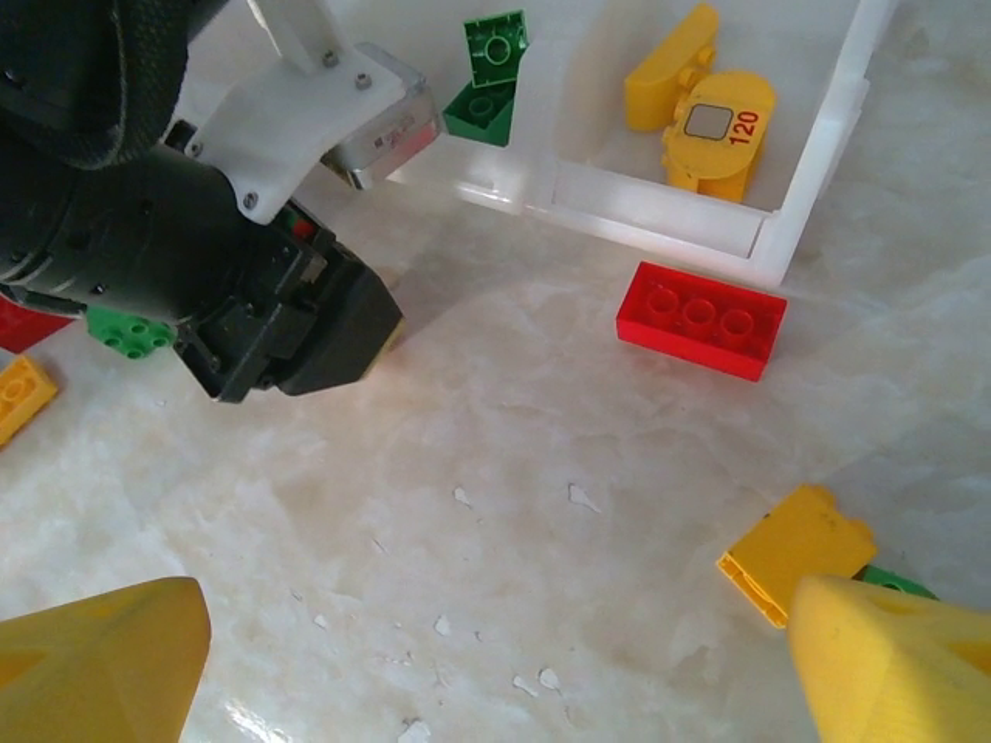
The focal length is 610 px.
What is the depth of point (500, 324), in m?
0.302
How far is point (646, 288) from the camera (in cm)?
26.8
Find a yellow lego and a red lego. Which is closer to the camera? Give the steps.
Yellow lego: at (678, 62), depth ≈ 29.6 cm
Red lego: at (709, 324), depth ≈ 25.6 cm
Comparison: 25.6 < 29.6
Closer: red lego
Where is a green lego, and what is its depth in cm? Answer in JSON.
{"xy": [132, 336], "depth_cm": 32.9}
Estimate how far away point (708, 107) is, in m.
0.282
